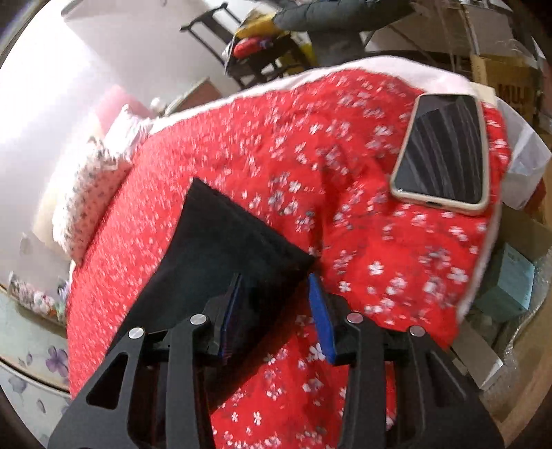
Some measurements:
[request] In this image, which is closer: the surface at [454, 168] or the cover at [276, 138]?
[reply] surface at [454, 168]
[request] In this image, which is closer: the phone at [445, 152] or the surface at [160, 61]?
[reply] phone at [445, 152]
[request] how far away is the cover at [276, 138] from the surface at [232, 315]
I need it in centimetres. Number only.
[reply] 17.8
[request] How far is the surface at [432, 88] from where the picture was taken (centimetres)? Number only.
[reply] 14.6
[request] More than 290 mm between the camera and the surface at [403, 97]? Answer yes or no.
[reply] No
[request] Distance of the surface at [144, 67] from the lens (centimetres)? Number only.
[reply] 119.3
